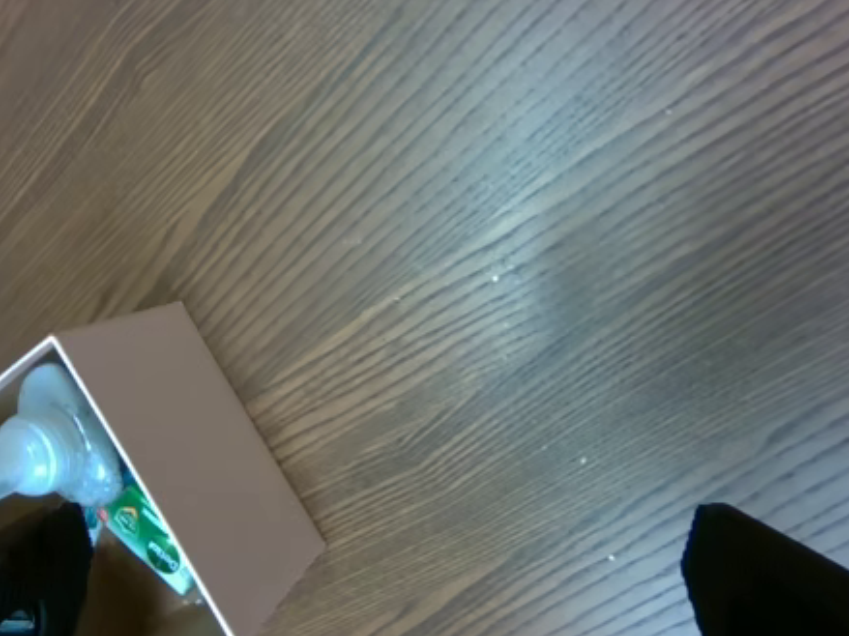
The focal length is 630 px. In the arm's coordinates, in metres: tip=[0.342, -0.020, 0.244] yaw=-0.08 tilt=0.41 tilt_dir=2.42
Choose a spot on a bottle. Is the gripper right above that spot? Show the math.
Bottle: pixel (49, 455)
Where the gripper would land: (538, 291)
Gap right in the picture ≈ -0.220 m
Gap up in the picture ≈ -0.078 m
Picture right, in the arm's axes = (cos(yaw), sin(yaw)) = (cos(-0.08), sin(-0.08)) = (0.997, -0.080)
Picture up, in the arm's axes = (-sin(yaw), cos(yaw)) = (0.080, 0.997)
Move = gap right × picture right + gap up × picture up = -0.220 × (0.997, -0.080) + (-0.078) × (0.080, 0.997) = (-0.226, -0.060) m
Goal = tip + move = (0.342, -0.020) + (-0.226, -0.060) = (0.116, -0.080) m
Length of the move = √((-0.226)² + (-0.060)²) = 0.234 m
Lined up (within 0.02 m)? 0.234 ≥ 0.02, so no
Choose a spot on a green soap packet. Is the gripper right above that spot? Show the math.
Green soap packet: pixel (126, 517)
Where the gripper would land: (538, 291)
Gap right in the picture ≈ -0.265 m
Gap up in the picture ≈ -0.170 m
Picture right, in the arm's axes = (cos(yaw), sin(yaw)) = (cos(-0.08), sin(-0.08)) = (0.997, -0.080)
Picture up, in the arm's axes = (-sin(yaw), cos(yaw)) = (0.080, 0.997)
Move = gap right × picture right + gap up × picture up = -0.265 × (0.997, -0.080) + (-0.170) × (0.080, 0.997) = (-0.278, -0.148) m
Goal = tip + move = (0.342, -0.020) + (-0.278, -0.148) = (0.064, -0.168) m
Length of the move = √((-0.278)² + (-0.148)²) = 0.315 m
Lined up (within 0.02 m)? 0.315 ≥ 0.02, so no
